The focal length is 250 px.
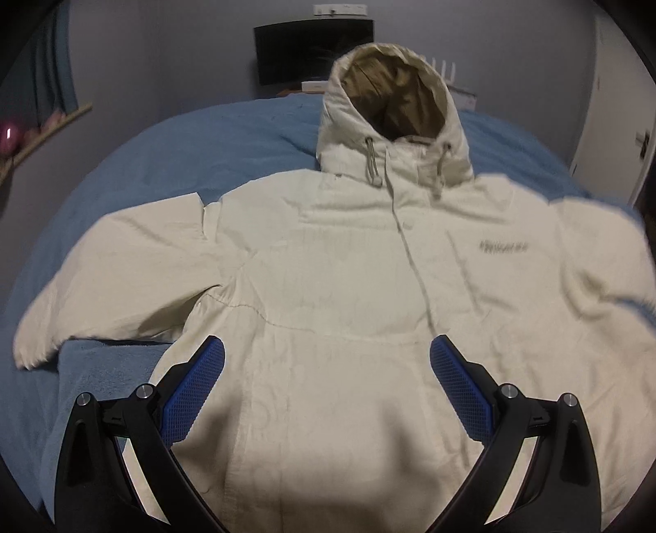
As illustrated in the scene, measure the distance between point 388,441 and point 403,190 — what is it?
0.31m

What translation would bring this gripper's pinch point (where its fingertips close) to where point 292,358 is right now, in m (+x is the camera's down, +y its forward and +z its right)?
(0.036, 0.061, -0.029)

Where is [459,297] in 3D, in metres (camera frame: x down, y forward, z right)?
(0.029, 0.246, 0.143)

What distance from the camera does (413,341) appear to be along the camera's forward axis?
216 mm

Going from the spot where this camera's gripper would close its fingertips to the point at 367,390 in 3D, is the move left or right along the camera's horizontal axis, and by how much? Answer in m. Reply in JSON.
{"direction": "right", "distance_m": 0.030}

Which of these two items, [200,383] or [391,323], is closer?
[200,383]

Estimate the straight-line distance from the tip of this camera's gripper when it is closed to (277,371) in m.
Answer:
0.07

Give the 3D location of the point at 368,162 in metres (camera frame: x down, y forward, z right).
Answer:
(-0.160, 0.346, 0.060)

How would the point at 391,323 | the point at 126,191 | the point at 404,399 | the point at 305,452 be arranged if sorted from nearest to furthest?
1. the point at 305,452
2. the point at 404,399
3. the point at 391,323
4. the point at 126,191

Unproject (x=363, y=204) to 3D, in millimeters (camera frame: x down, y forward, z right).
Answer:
(-88, 328, 47)

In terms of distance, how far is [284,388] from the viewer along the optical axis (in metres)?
0.17

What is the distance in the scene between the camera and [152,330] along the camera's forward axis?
17.6 centimetres

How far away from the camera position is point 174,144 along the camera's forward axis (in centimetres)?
53.3

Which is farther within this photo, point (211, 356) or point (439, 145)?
point (439, 145)

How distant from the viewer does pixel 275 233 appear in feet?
0.94

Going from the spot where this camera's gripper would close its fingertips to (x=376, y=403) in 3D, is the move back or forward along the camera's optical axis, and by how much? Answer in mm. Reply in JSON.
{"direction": "forward", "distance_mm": 34}

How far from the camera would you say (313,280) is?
0.25m

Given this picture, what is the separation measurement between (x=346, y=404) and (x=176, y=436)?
129mm

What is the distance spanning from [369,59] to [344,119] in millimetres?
161

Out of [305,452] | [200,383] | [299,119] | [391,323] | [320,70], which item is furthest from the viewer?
[320,70]

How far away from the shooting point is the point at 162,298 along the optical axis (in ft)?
0.61

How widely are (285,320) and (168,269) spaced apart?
126 mm

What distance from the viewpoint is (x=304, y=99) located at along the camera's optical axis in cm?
68.7

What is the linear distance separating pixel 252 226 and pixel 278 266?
70 mm

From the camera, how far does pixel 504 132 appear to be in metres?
0.54

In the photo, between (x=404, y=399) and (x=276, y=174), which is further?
(x=276, y=174)

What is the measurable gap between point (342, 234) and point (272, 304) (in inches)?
4.85
